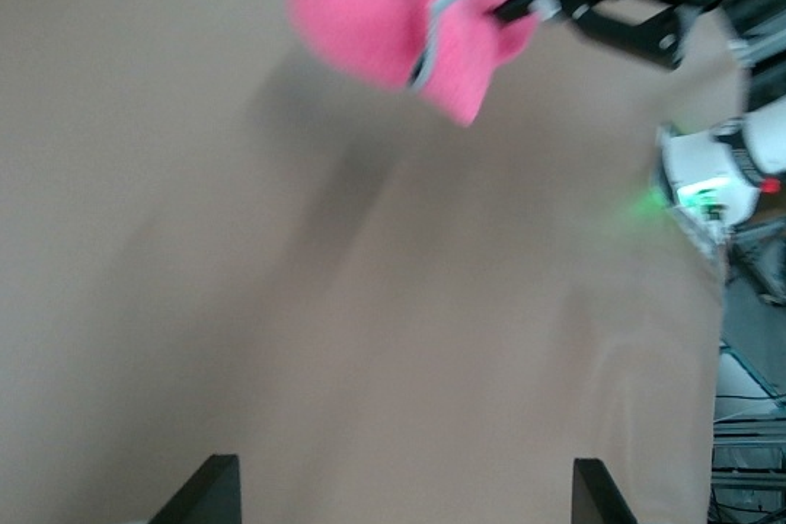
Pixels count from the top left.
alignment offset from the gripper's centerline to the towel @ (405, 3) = left: 0.6 in; up: 8.3 in
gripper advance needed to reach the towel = 9.0 in
